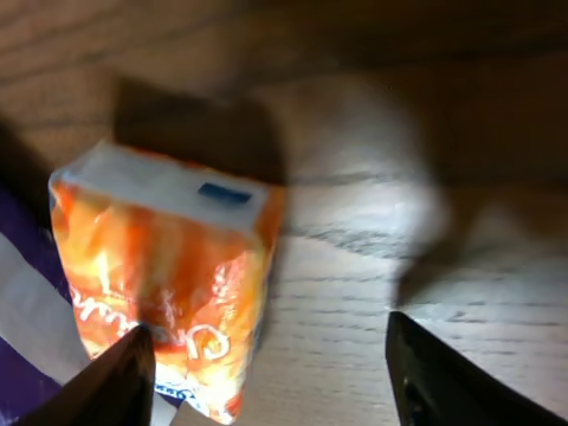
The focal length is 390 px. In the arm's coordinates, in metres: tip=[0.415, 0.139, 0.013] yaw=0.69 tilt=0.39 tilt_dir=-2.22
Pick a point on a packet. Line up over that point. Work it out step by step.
Packet: at (166, 224)
Spot straight below the gripper: (258, 352)
Gap right in the image ~ -0.018 m
Gap up in the image ~ 0.036 m
Image right, in the arm's axes = (cos(yaw), sin(yaw)) = (cos(0.69), sin(0.69)) = (0.771, 0.637)
Image up, in the arm's axes = (-sin(yaw), cos(yaw)) = (-0.637, 0.771)
Move = gap right * image right + gap up * image up = -0.018 * (0.771, 0.637) + 0.036 * (-0.637, 0.771) = (-0.037, 0.016) m
Target = tip + move = (0.415, 0.139) + (-0.037, 0.016) = (0.378, 0.155) m
Length of the move = sqrt((-0.037)**2 + 0.016**2) = 0.040 m
Already lined up (within 0.02 m)? 0.040 >= 0.02, so no
